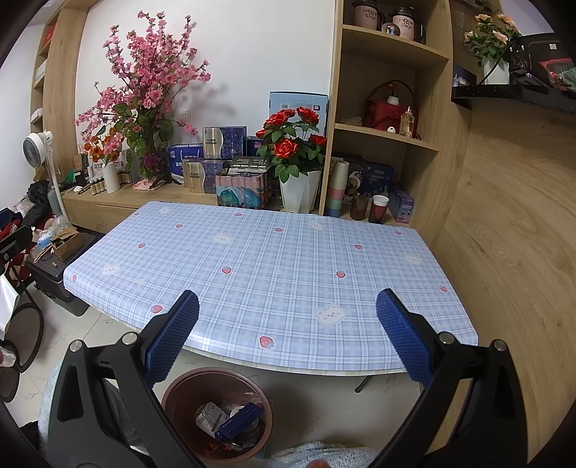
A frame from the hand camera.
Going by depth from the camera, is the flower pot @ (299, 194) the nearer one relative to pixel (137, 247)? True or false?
False.

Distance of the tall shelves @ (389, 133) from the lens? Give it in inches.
Roughly 25.9 in.

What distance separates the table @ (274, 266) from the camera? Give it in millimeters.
Roughly 584 mm.

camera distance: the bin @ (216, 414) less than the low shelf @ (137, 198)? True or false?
True.

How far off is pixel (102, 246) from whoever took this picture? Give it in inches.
Roughly 22.7 in.

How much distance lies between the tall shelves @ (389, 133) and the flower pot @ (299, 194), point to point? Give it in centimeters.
Roughly 41.4 cm.

